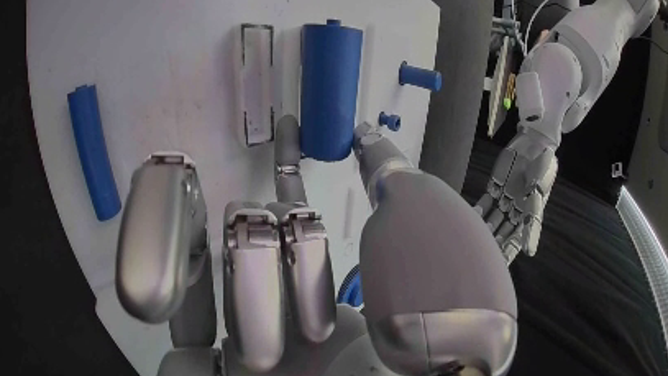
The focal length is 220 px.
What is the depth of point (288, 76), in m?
0.138
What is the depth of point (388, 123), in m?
0.207
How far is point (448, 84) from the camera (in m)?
0.356
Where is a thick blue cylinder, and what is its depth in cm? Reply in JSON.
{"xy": [330, 53], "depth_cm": 10.6}
